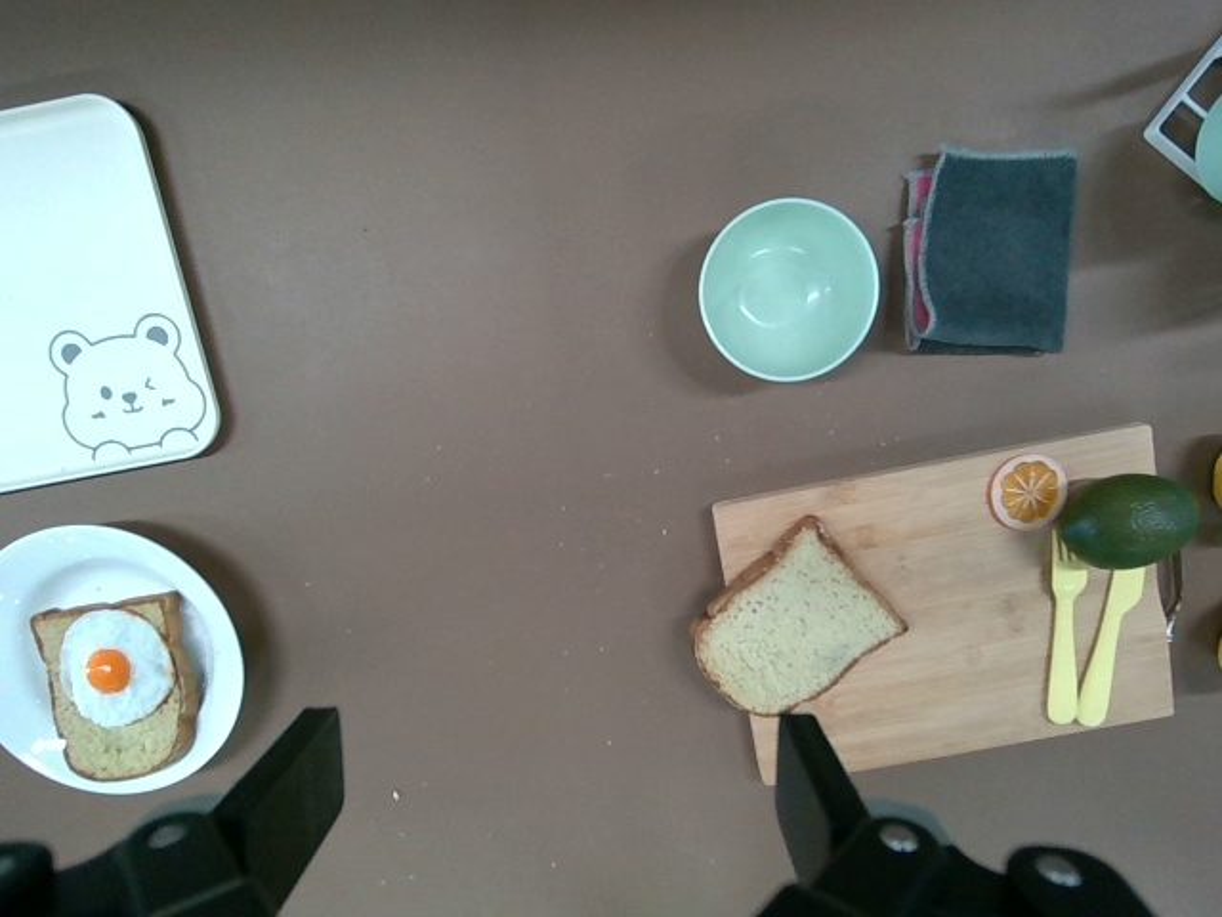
**Confirm or deny: the fried egg is wider than 9 in. Yes or no?**
no

**What's the as-the-crow-flies distance from the fried egg @ 117,667 to the cream bear-print tray @ 104,371? No need to be exact. Answer in a sentence.**
The segment joining the fried egg @ 117,667 and the cream bear-print tray @ 104,371 has a length of 9 in.

**The cutting board @ 957,686 is how far from the bread slice @ 799,616? No need to be exact. Answer in a sentence.**
Going straight from the bread slice @ 799,616 to the cutting board @ 957,686 covers 6 in.

**Could you tell me the width of the bread slice @ 799,616? No need to be exact. Answer in a sentence.**
To fit around the bread slice @ 799,616, the fingers should spread 5 in.

